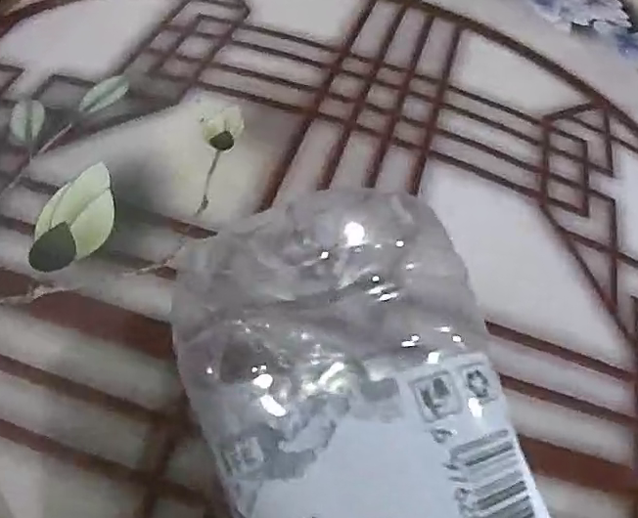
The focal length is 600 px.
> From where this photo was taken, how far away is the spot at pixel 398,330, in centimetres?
9.7
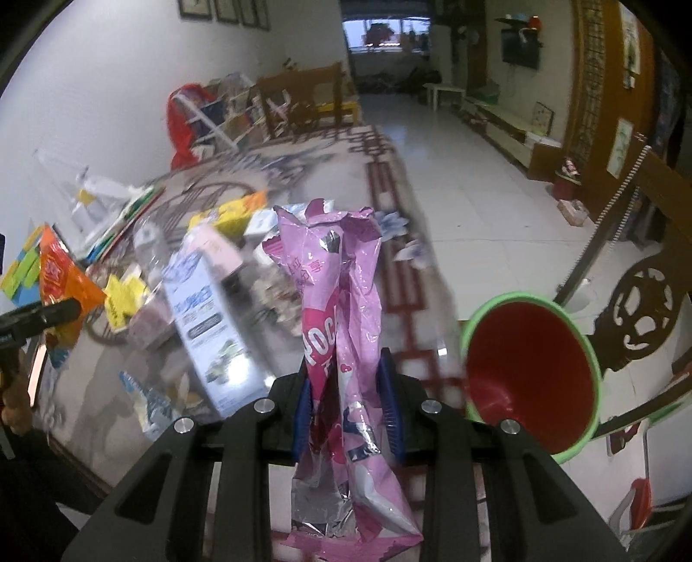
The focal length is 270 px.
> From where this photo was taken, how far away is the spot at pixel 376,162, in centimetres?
48.8
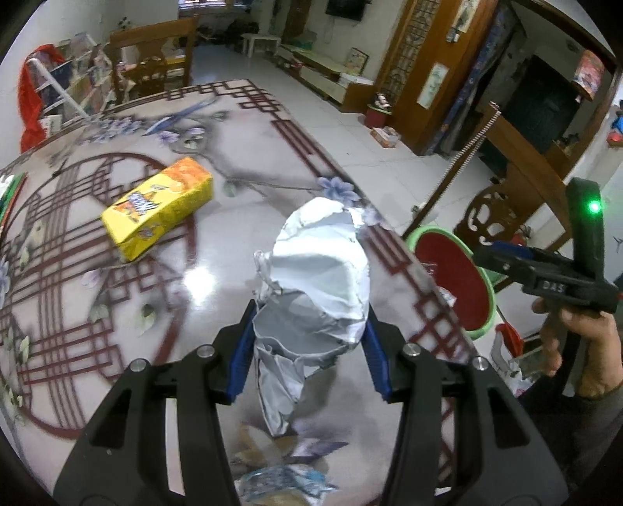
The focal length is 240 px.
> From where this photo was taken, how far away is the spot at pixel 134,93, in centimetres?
77.3
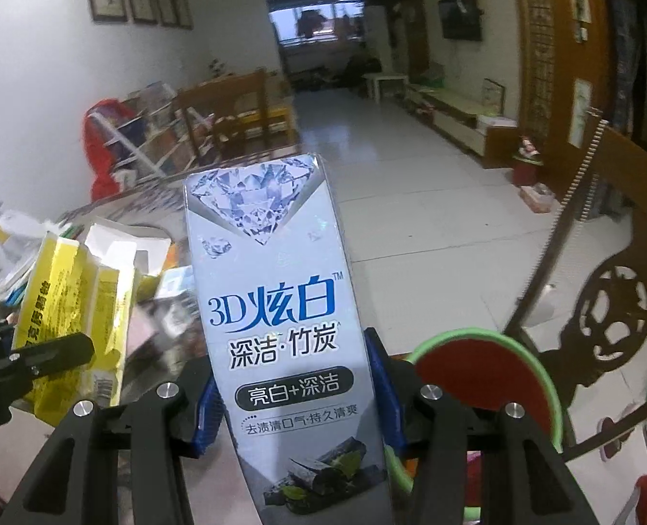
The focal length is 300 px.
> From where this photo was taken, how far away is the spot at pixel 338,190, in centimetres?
206.4
